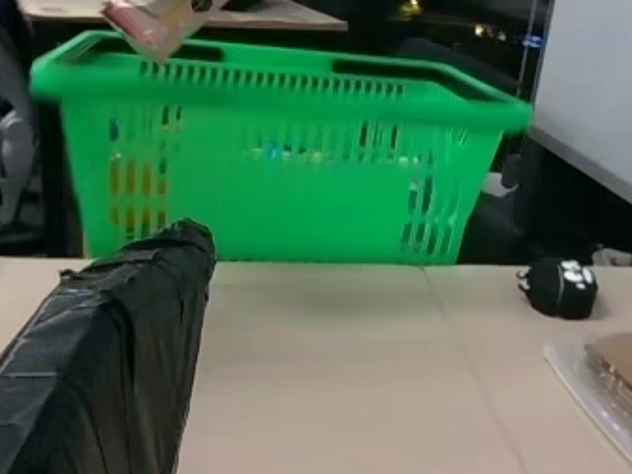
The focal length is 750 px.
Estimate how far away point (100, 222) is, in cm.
59.2
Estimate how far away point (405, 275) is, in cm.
63.5
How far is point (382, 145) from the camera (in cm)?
60.7
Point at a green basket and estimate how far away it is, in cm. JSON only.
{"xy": [311, 157], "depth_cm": 60.0}
